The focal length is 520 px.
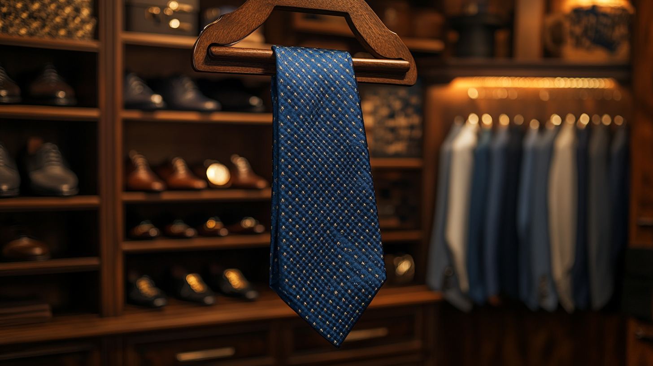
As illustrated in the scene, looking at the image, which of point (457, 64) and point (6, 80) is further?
point (457, 64)

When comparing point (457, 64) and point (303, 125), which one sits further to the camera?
point (457, 64)

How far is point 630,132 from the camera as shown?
7.27 feet

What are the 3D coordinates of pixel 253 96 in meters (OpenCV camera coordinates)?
(-0.29, -0.35, 2.11)

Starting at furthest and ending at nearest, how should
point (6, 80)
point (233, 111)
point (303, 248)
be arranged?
1. point (233, 111)
2. point (6, 80)
3. point (303, 248)

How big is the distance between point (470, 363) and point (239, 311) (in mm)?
1182

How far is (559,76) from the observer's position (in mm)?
2213

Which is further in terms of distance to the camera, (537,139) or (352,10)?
(537,139)

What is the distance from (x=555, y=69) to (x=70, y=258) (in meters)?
2.07

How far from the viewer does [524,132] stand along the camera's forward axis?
2373 millimetres

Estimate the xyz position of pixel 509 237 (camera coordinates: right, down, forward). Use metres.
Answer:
(0.79, 0.24, 2.26)

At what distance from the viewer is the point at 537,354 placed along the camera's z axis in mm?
2445

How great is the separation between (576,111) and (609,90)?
0.16 m

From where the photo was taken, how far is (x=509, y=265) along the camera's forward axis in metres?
2.27

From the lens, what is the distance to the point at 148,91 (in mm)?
1937

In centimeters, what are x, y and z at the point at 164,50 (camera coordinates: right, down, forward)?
(-66, -54, 213)

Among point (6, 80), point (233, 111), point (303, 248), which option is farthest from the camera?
point (233, 111)

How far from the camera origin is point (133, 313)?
197 centimetres

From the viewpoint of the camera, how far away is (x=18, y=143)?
6.78 ft

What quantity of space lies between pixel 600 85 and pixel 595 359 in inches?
49.1

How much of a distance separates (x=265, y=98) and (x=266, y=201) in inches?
17.8

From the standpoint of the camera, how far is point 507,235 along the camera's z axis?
2256 mm

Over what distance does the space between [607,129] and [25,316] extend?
2.40 meters
